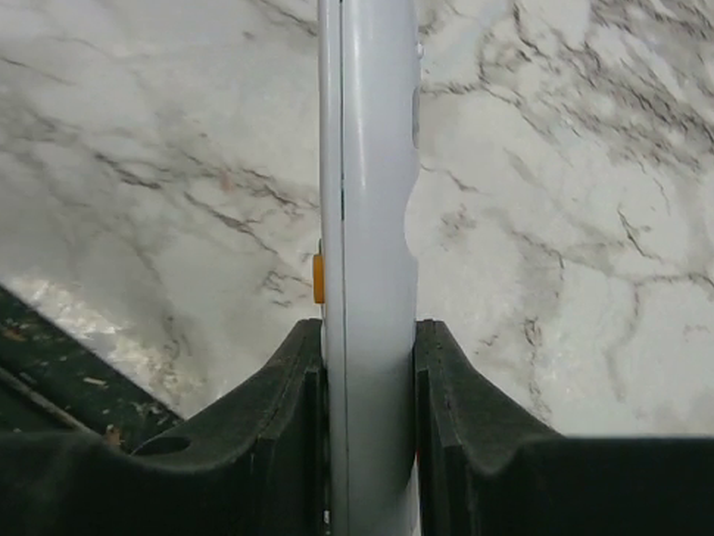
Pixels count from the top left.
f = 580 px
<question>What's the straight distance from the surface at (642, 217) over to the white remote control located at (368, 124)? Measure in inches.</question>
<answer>Between the surface at (642, 217) and the white remote control located at (368, 124), the distance is 8.6 in.</answer>
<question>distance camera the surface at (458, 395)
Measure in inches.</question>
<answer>The camera depth at the surface at (458, 395) is 3.6 in.</answer>
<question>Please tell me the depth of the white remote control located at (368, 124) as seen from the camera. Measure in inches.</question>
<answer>The camera is separated from the white remote control located at (368, 124) by 4.1 in.</answer>
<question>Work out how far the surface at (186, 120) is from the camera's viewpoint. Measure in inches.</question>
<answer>Looking through the camera, the surface at (186, 120) is about 10.2 in away.</answer>
